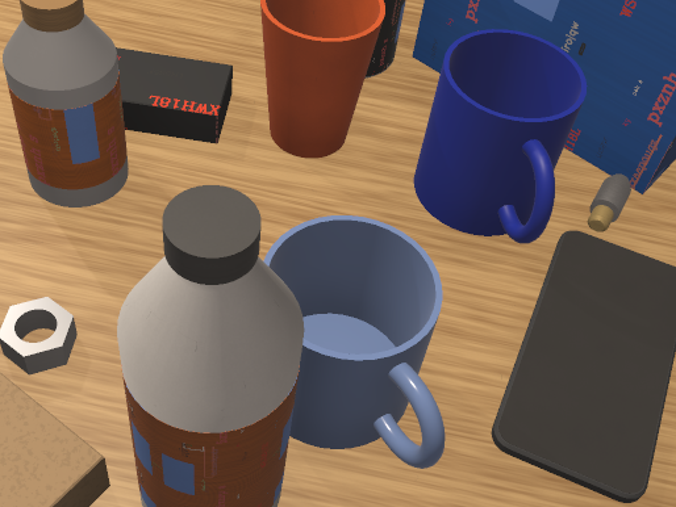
From the camera's viewpoint, the farther of pixel (637, 223) and the bottle located at (211, 373) is pixel (637, 223).
The camera is separated from the box located at (174, 95) by 0.54 metres.
The cup located at (316, 66) and the nut located at (32, 321) are 0.20 metres apart.
In this image, the depth of the nut located at (32, 321) is roughly 0.44 metres.
The camera is separated from pixel (507, 3) by 0.55 metres.
